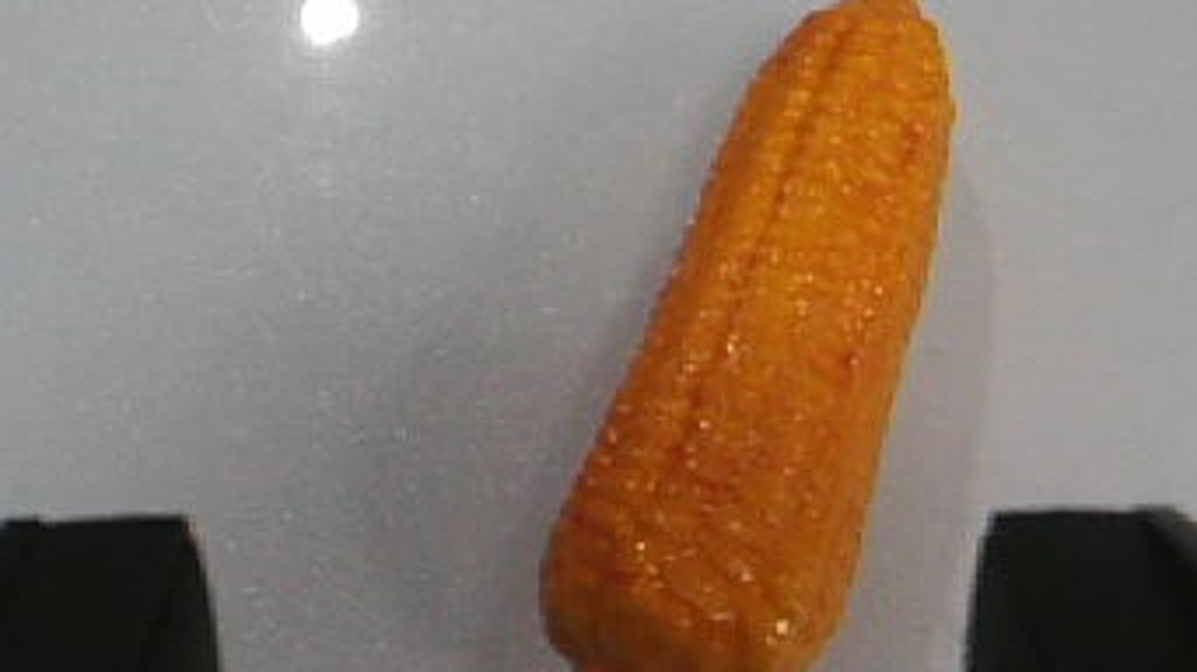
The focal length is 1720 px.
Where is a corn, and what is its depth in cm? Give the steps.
Pixel: (705, 547)
Endpoints: (655, 314), (886, 416)
Size in pixels = sqrt((886 - 655)**2 + (416 - 314)**2) = 253 px
Actual size ~ 4.0 cm
Distance from the camera = focal length * actual size / size in pixels = 1720 * 4.0 / 253 = 27.2 cm
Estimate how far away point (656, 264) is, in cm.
32.5
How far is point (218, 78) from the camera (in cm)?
34.7
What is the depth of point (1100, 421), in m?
0.306
